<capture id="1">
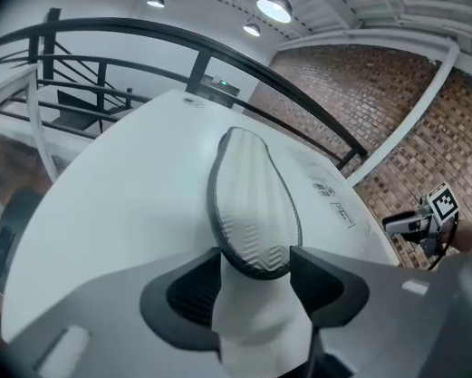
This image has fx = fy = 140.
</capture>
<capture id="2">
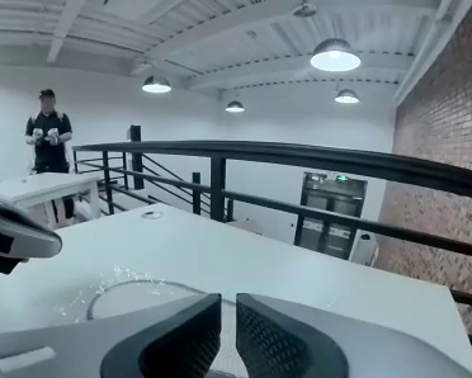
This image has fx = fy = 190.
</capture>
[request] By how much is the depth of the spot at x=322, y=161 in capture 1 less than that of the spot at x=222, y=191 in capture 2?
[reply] 34.4 centimetres
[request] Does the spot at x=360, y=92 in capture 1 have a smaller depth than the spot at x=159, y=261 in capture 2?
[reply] No
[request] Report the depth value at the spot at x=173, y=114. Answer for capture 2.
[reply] ~482.3 centimetres
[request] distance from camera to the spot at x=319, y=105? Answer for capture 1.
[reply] ~66.0 centimetres
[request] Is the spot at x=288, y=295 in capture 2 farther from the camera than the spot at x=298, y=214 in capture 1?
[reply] Yes
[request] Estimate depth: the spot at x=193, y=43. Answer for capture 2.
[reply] ~265.1 centimetres
